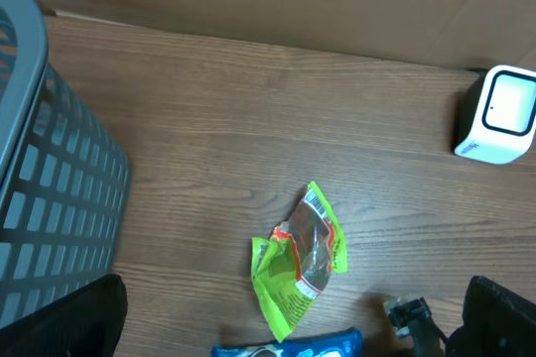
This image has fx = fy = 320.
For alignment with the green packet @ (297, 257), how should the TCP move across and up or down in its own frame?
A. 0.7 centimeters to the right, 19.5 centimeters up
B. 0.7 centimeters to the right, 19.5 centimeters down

B

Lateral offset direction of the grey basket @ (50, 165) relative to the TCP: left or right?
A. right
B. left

B

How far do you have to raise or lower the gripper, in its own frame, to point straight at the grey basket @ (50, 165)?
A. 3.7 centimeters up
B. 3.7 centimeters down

B

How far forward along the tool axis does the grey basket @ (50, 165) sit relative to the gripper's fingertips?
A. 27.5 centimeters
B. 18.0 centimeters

B

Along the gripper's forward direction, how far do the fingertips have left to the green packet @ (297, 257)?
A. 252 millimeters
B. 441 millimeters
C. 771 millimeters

A

